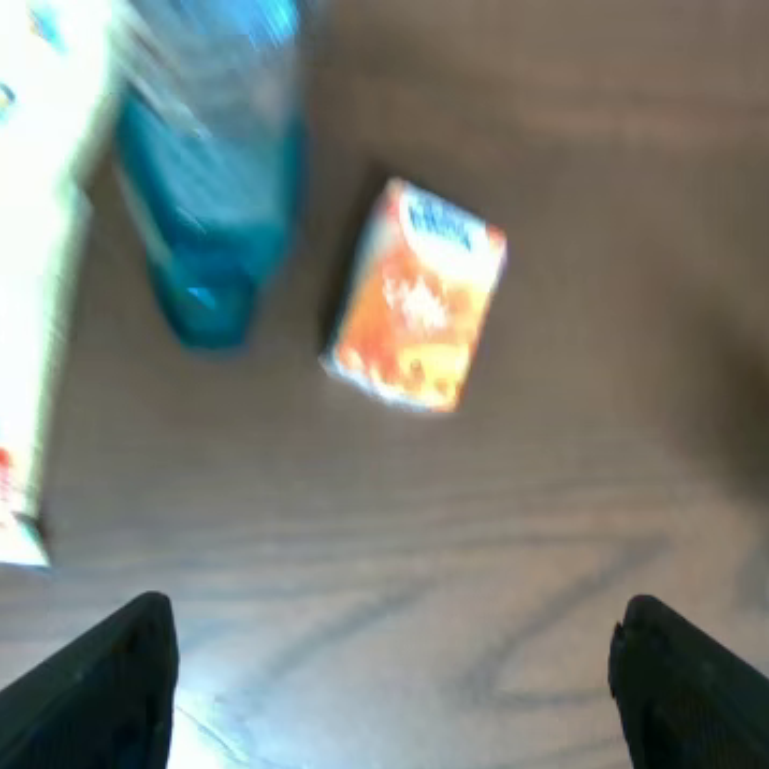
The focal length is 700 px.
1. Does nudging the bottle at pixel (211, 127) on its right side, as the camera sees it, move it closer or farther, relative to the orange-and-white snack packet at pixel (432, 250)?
farther
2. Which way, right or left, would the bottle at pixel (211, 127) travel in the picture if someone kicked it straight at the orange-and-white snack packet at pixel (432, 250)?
right
